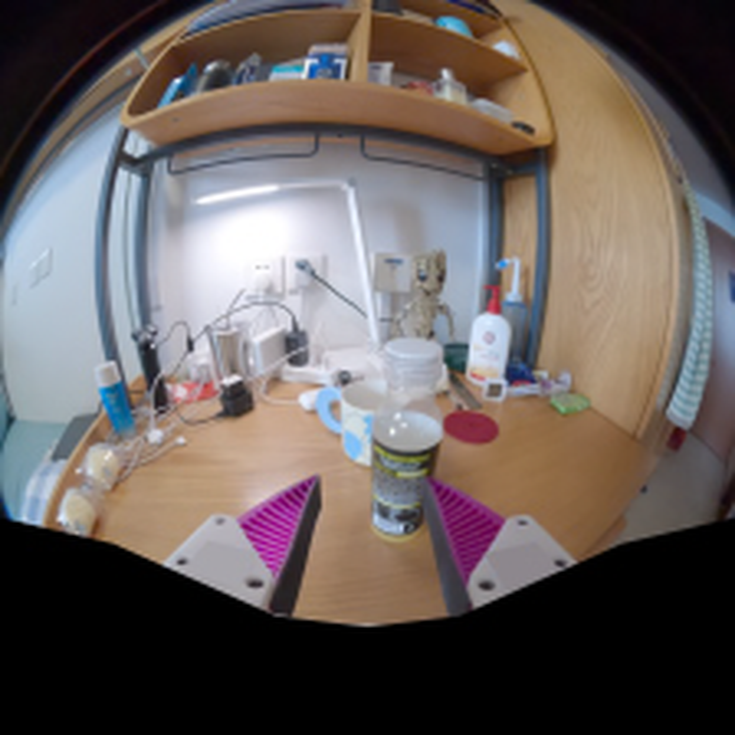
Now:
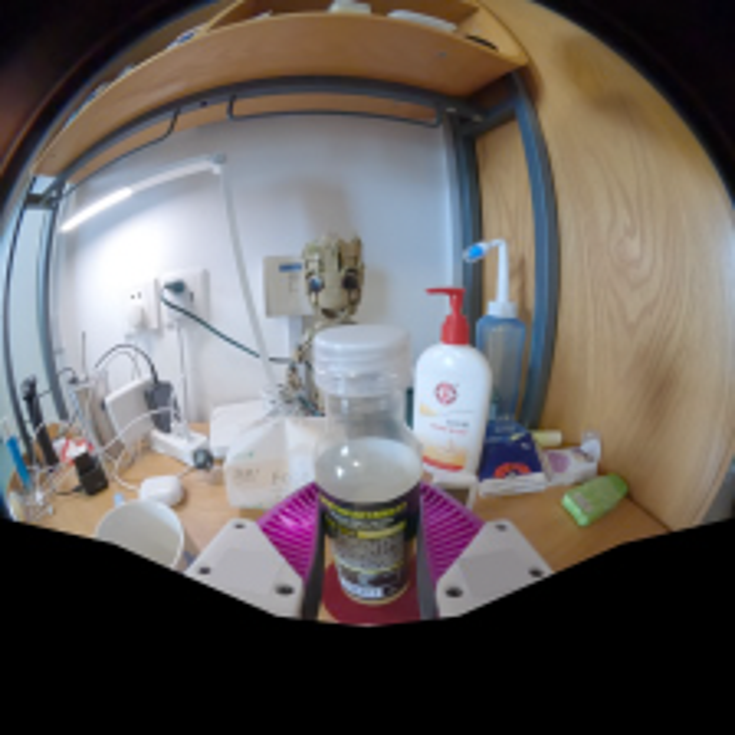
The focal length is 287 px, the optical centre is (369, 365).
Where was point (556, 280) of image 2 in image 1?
[546, 283]
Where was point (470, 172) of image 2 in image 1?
[498, 203]
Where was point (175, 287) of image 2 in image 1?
[300, 264]
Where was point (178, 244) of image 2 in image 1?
[302, 233]
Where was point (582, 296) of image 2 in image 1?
[560, 293]
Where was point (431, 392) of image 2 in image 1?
[481, 337]
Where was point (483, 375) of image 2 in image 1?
[507, 330]
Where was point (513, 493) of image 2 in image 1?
[523, 395]
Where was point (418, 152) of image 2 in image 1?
[464, 186]
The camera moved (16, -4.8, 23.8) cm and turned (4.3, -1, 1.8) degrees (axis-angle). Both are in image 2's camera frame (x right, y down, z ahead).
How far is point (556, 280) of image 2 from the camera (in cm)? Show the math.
Same point in image 1: (546, 283)
Lens distortion: too large to triangulate
Estimated depth ≈ 29.2 cm
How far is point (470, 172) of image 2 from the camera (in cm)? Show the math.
Same point in image 1: (498, 203)
Lens distortion: too large to triangulate
Estimated depth ≈ 38.7 cm
